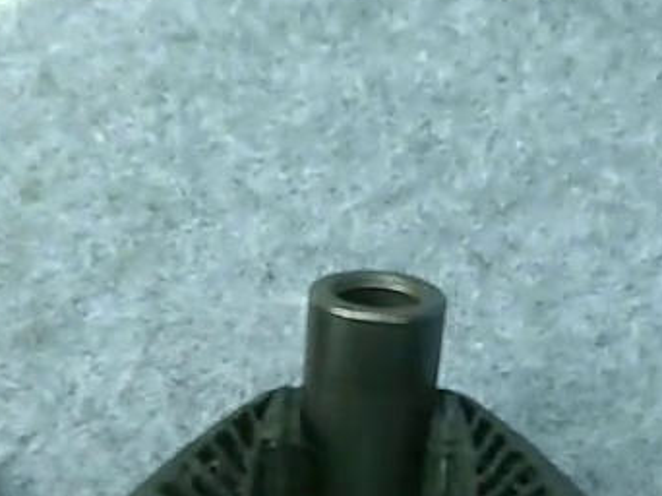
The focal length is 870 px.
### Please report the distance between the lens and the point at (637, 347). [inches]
5.8

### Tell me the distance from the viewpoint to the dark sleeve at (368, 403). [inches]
4.4

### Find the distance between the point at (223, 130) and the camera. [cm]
16.2

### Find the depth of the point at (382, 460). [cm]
11.4

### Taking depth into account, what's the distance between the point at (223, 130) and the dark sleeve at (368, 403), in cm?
6.9

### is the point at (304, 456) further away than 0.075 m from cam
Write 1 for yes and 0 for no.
1

